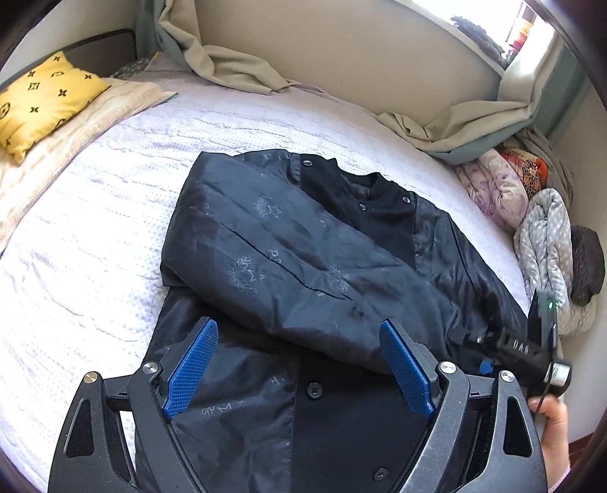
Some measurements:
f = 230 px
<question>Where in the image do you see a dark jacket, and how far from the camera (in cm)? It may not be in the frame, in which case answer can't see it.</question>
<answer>(304, 266), 22.1 cm</answer>
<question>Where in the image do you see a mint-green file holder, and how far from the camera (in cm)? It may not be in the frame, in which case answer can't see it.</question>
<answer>can't see it</answer>
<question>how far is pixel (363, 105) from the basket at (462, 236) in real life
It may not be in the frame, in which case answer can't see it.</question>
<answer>can't see it</answer>
